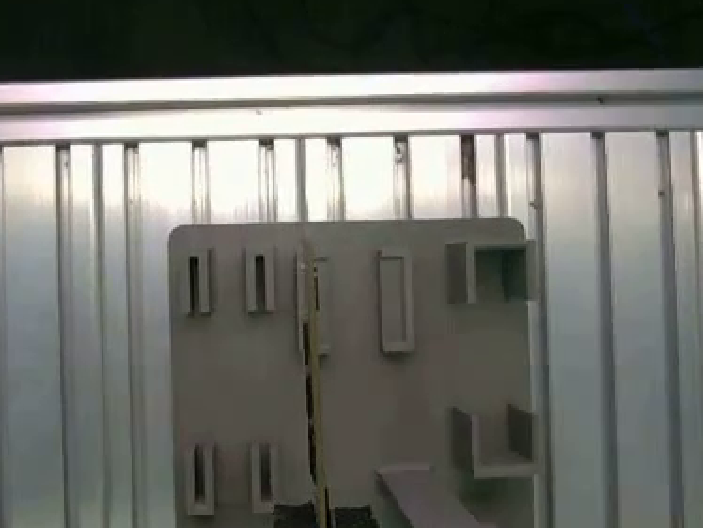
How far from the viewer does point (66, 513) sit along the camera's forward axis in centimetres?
41.9

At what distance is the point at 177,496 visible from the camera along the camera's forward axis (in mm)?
419

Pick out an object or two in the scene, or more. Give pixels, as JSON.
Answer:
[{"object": "ram", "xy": [311, 357]}]

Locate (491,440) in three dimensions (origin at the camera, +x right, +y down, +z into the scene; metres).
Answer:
(0.080, 0.102, 0.440)

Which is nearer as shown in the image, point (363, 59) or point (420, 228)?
point (420, 228)

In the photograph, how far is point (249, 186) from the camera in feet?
1.425

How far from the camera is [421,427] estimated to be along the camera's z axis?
1.434ft

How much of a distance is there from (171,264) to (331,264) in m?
0.091

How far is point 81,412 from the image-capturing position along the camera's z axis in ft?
1.379

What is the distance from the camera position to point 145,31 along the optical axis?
122.4 cm

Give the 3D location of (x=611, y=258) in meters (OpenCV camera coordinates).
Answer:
(0.155, -0.003, 0.461)

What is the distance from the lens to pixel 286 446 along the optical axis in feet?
1.403

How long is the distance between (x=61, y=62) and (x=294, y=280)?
96.9cm

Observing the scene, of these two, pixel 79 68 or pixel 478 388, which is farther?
pixel 79 68

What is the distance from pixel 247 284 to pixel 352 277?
0.061 metres

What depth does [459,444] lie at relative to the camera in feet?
1.406

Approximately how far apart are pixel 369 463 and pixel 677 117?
27.7cm

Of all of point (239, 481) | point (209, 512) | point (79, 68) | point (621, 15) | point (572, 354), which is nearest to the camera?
point (209, 512)
